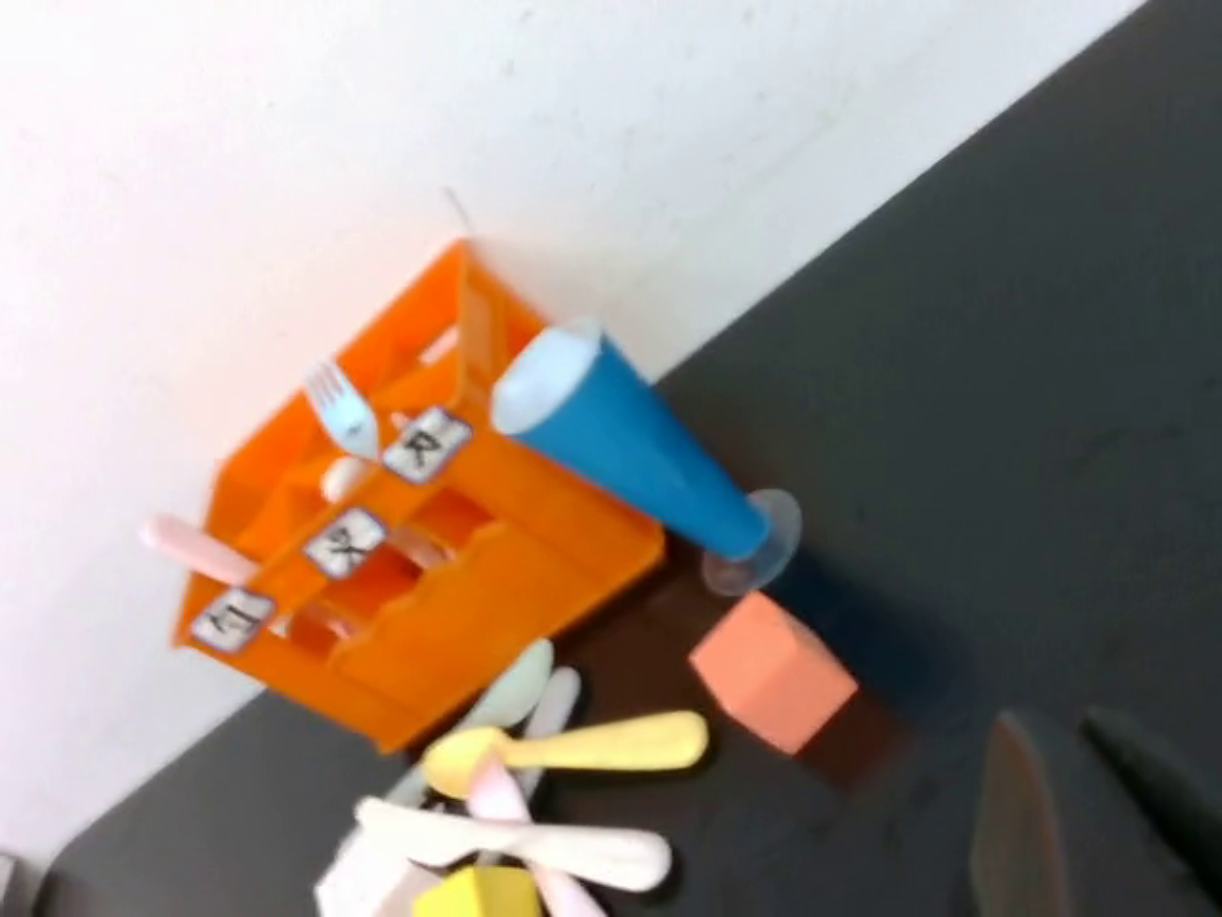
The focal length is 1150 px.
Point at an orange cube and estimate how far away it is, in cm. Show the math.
Position in the image: (772, 671)
Endpoints: (718, 622), (823, 727)
Apparent span = √((823 - 718)² + (727 - 622)²) = 148 px
Actual span ≈ 5.4 cm
Distance from the camera = focal length × actual span / apparent span = 1150 × 5.4 / 148 = 42.0 cm
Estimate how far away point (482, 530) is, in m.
0.53
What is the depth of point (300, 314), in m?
0.61
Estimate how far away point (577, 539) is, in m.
0.54
